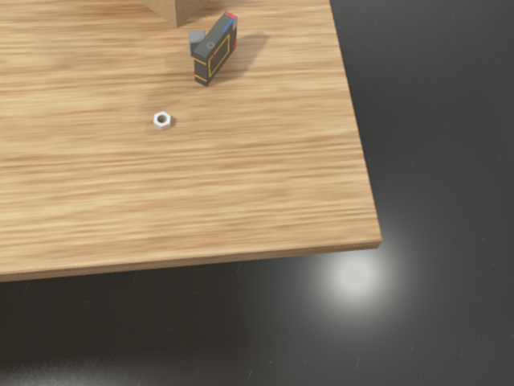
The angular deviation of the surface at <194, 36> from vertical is 89°.
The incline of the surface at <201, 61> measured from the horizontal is 90°.
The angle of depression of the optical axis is 64°.
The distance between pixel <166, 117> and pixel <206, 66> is 3 inches.
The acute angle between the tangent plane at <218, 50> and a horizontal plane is 90°.
